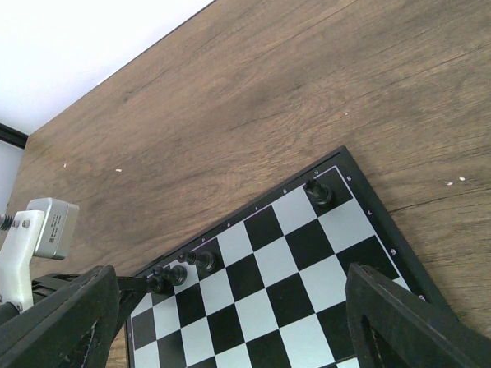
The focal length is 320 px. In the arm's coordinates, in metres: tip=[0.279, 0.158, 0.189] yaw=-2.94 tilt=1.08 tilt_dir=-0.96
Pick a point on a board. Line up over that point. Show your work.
Board: at (269, 308)
Going straight down, the gripper lands at: (381, 321)
Error right in the picture ≈ -0.076 m
Error up in the picture ≈ 0.011 m
Picture right, in the arm's axes = (cos(yaw), sin(yaw)) = (cos(-2.94), sin(-2.94)) = (-0.980, -0.200)
Picture up, in the arm's axes = (-sin(yaw), cos(yaw)) = (0.200, -0.980)
Move = error right × picture right + error up × picture up = -0.076 × (-0.980, -0.200) + 0.011 × (0.200, -0.980) = (0.077, 0.004) m
New position = tip + move = (0.279, 0.158) + (0.077, 0.004) = (0.356, 0.162) m
Distance to move = √(0.077² + 0.004²) = 0.077 m
Lined up before the move (within 0.02 m)? 0.077 ≥ 0.02, so no
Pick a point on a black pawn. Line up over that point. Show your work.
Black pawn: at (321, 193)
Going straight down, the gripper lands at: (381, 321)
Error right in the picture ≈ -0.017 m
Error up in the picture ≈ 0.090 m
Picture right, in the arm's axes = (cos(yaw), sin(yaw)) = (cos(-2.94), sin(-2.94)) = (-0.980, -0.200)
Picture up, in the arm's axes = (-sin(yaw), cos(yaw)) = (0.200, -0.980)
Move = error right × picture right + error up × picture up = -0.017 × (-0.980, -0.200) + 0.090 × (0.200, -0.980) = (0.035, -0.085) m
New position = tip + move = (0.279, 0.158) + (0.035, -0.085) = (0.314, 0.073) m
Distance to move = √(0.035² + (-0.085)²) = 0.092 m
Lined up before the move (within 0.02 m)? 0.092 ≥ 0.02, so no
